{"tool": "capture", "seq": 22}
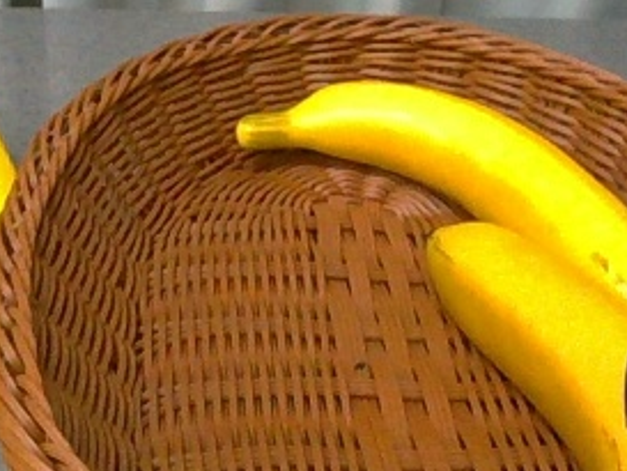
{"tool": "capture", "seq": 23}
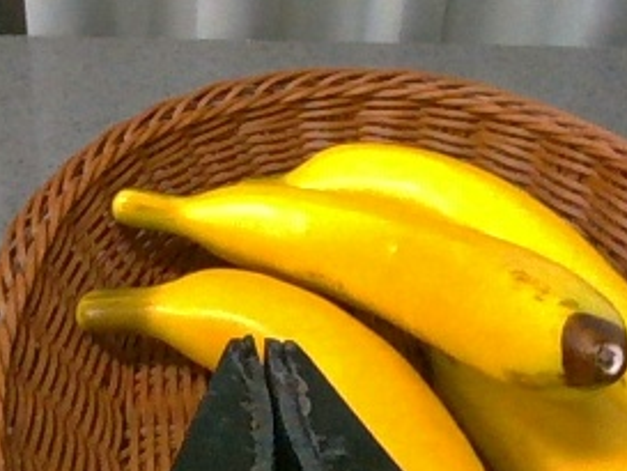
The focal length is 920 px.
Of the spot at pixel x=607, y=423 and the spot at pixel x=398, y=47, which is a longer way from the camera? spot at pixel x=398, y=47
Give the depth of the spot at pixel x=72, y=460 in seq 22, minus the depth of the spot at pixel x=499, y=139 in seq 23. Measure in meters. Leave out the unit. -0.20
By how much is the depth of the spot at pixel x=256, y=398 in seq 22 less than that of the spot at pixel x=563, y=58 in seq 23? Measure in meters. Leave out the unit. 0.31
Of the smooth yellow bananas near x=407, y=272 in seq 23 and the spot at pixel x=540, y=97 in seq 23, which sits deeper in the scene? spot at pixel x=540, y=97 in seq 23
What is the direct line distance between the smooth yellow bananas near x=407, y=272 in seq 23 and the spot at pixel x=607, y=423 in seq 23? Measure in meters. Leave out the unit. 0.07
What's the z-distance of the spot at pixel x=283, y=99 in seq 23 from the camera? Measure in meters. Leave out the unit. 0.40
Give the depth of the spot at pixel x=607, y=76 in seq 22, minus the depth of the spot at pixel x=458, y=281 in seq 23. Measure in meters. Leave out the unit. 0.14
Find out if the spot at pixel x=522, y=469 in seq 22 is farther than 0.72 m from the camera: nope
